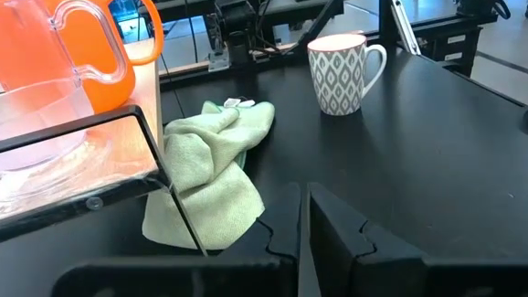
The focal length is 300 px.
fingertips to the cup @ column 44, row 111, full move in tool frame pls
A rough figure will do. left 12 cm, up 2 cm, forward 4 cm
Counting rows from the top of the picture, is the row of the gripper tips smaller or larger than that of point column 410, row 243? smaller
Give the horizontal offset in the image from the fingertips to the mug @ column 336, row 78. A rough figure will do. right 7 cm
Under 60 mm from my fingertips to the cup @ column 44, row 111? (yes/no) no
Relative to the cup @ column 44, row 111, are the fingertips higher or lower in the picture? lower
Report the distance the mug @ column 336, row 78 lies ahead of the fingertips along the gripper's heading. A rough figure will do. 33 cm
